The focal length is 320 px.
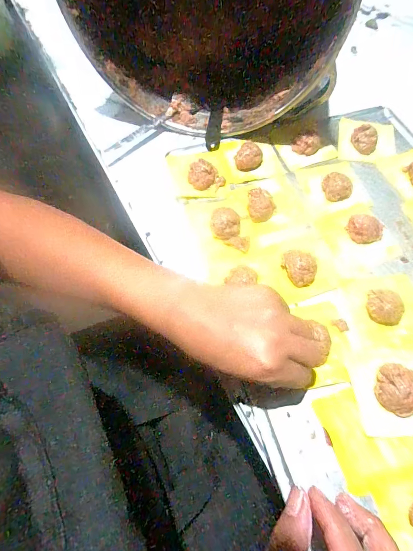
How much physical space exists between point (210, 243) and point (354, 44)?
500mm

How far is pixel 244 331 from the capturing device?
23.3 centimetres

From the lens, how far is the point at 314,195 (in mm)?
393

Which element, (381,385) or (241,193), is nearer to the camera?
(381,385)

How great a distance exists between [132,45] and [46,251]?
1.006ft

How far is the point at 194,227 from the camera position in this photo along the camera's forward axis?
370 mm

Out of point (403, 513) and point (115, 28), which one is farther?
point (115, 28)

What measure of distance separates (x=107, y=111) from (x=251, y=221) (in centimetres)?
29.8

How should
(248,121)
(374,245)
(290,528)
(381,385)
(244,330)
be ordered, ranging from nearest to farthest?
(290,528)
(244,330)
(381,385)
(374,245)
(248,121)

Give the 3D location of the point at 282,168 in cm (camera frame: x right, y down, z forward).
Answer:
(10.0, -14.0, 41.6)

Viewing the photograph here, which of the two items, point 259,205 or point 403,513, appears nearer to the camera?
point 403,513

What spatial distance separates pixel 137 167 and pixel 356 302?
1.018 feet

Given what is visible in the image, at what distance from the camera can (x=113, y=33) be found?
39.3cm

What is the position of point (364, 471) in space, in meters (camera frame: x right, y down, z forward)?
(0.126, 0.155, 0.255)

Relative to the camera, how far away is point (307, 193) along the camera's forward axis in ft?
1.296

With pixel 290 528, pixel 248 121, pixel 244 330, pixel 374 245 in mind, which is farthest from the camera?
pixel 248 121

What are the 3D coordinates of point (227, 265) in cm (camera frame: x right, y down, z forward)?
(2.3, -1.0, 34.3)

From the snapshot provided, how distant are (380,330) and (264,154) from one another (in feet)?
0.867

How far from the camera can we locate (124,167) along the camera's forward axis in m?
0.422

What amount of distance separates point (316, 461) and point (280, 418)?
0.040 metres

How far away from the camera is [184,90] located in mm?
451

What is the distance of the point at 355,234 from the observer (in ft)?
1.169

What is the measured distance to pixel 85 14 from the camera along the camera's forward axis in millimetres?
370
